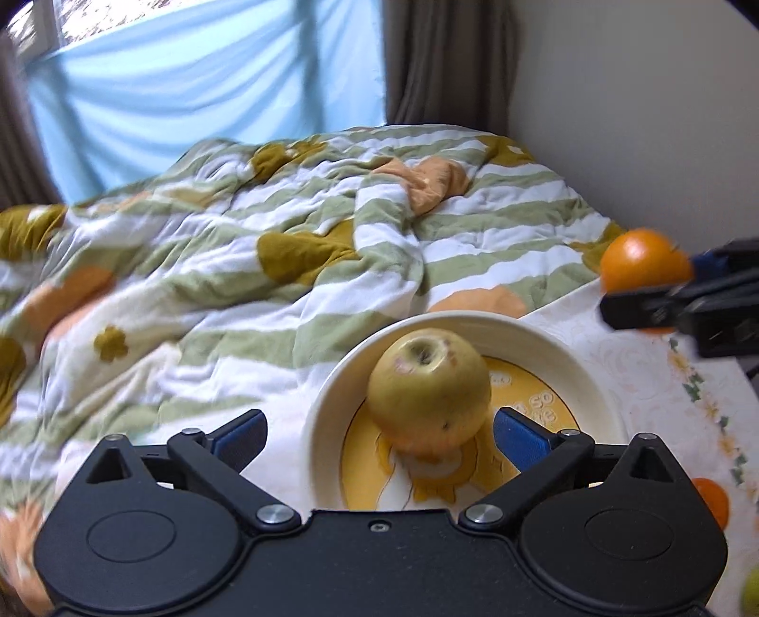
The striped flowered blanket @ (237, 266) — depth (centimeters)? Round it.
roughly 54 centimeters
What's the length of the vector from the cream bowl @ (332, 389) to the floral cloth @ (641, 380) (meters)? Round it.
roughly 0.25 meters
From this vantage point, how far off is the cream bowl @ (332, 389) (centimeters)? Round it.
roughly 21 centimeters
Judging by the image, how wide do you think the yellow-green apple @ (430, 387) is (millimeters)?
roughly 70 millimeters
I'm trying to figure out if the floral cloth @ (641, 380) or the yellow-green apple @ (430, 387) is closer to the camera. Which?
the yellow-green apple
